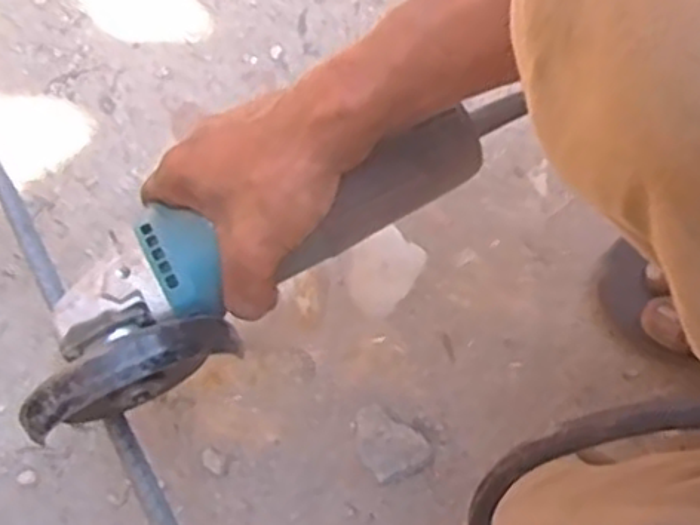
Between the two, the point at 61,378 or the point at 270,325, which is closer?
the point at 61,378

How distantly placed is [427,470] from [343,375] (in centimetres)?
8.4

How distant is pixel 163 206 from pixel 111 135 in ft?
0.709

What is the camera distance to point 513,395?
597 millimetres

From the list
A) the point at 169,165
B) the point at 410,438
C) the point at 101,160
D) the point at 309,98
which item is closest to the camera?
the point at 309,98

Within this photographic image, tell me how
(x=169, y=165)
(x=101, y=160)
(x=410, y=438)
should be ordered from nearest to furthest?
(x=169, y=165) → (x=410, y=438) → (x=101, y=160)

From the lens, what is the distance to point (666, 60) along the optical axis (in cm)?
16.0

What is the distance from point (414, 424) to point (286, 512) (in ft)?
0.329

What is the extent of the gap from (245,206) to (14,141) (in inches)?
12.03

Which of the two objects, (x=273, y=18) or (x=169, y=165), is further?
(x=273, y=18)

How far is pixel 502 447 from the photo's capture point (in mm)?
584

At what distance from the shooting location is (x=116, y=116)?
25.88 inches

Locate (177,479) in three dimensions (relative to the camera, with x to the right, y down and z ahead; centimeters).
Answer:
(-11.1, 14.0, 57.2)

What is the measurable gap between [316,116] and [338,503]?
29.1cm

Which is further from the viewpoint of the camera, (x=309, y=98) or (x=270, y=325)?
(x=270, y=325)

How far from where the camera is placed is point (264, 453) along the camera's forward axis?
0.588 meters

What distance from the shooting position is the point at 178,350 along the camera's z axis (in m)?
0.424

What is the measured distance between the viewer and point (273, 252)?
0.428 meters

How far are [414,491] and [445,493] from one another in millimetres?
21

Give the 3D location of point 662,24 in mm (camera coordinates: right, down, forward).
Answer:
(57, -44, 160)

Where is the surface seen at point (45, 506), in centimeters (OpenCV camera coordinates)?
(-19.4, 15.5, 56.9)

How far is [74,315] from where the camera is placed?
0.451 metres

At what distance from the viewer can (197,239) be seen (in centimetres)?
45.2
